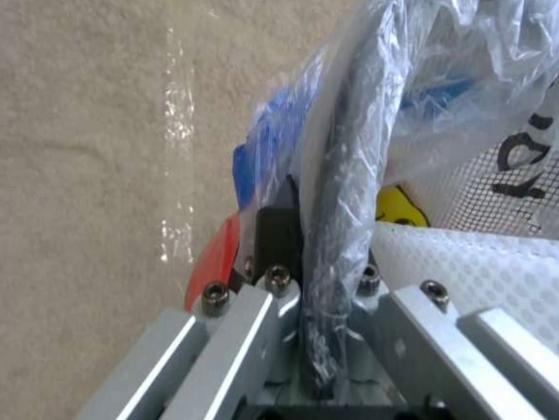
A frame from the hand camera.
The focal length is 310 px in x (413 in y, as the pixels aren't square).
what is distance of the surface at (180, 203) to the camera
(in m) Tell me briefly.
About 0.44 m.
Is the surface at (171, 244) less than 0.2 m out from the lens?
Nope
Looking at this photo, what's the depth of the surface at (25, 89), in m? Tell me briefly.
0.35 m, roughly.
What's the length of the vector from the surface at (180, 203) to the surface at (373, 25), in m? Answer in a sentence.
That's roughly 0.39 m.
